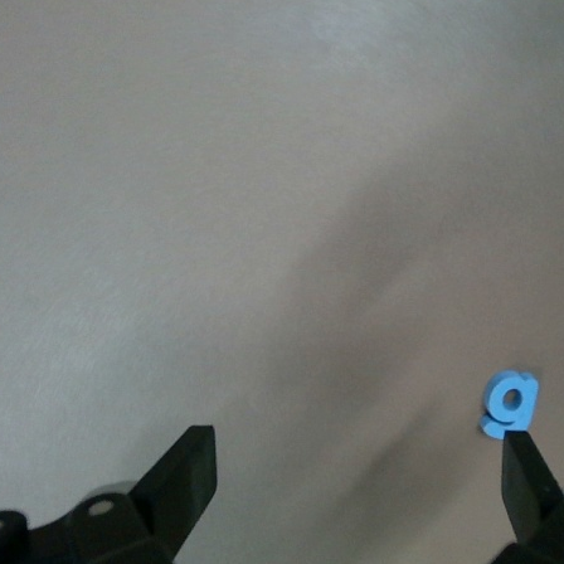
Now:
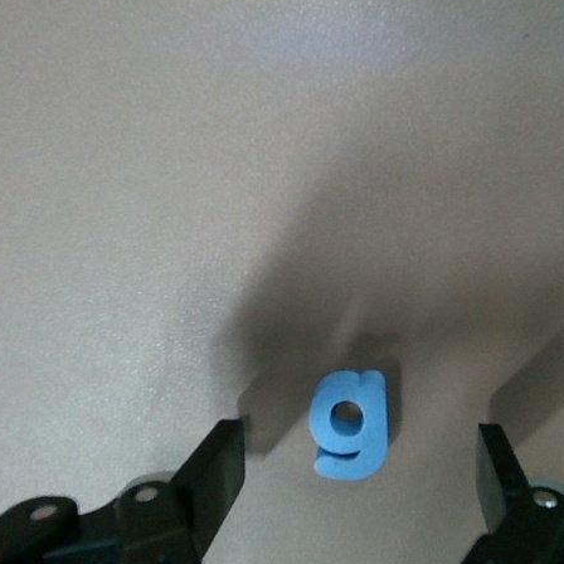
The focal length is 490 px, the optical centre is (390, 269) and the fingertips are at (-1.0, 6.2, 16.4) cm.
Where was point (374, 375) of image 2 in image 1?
[528, 375]
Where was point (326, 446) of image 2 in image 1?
[495, 416]
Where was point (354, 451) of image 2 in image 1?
[512, 420]
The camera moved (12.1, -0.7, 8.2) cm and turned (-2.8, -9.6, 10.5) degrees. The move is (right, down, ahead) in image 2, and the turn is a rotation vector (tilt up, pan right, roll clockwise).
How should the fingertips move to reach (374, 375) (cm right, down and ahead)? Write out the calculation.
In image 1: (528, 375)
Lens distortion: small
Corrected for the turn = (528, 375) rotated by (2.8, 9.6, -10.5) degrees = (636, 320)
Shift in x = 636 - 374 = 262 px
Pixels from centre = 636 - 390 = 246 px
Depth = (focal length × move right - pixels from centre × move ahead) / shift = (490 × 12.1 - 246 × 8.2) / 262 = (5929 - 2017.2) / 262 = 3911.8 / 262 = 14.9 cm
Right of the camera = (x - centre x) × depth / focal length = (374 - 390) × 14.9 / 490 = -0.5 cm
Down from the camera = (y - centre y) × depth / focal length = (375 - 269) × 14.9 / 490 = 3.2 cm
From the fingertips = (right, down, depth) - fingertips = (-0.5, 3.2, 14.9) - (-1.0, 6.2, 16.4) = (0.5, -3.0, -1.5) cm
Between the fingers? no
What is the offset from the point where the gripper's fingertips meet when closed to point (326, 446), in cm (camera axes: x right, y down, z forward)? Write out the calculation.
In image 1: (495, 416)
Lens distortion: small
Corrected for the turn = (495, 416) rotated by (2.8, 9.6, -10.5) degrees = (607, 368)
Shift in x = 607 - 326 = 281 px
Pixels from centre = 607 - 390 = 217 px
Depth = (focal length × move right - pixels from centre × move ahead) / shift = (490 × 12.1 - 217 × 8.2) / 281 = (5929 - 1779.4) / 281 = 4149.6 / 281 = 14.8 cm
Right of the camera = (x - centre x) × depth / focal length = (326 - 390) × 14.8 / 490 = -1.9 cm
Down from the camera = (y - centre y) × depth / focal length = (446 - 269) × 14.8 / 490 = 5.3 cm
From the fingertips = (right, down, depth) - fingertips = (-1.9, 5.3, 14.8) - (-1.0, 6.2, 16.4) = (-0.9, -0.9, -1.6) cm
Between the fingers? maybe
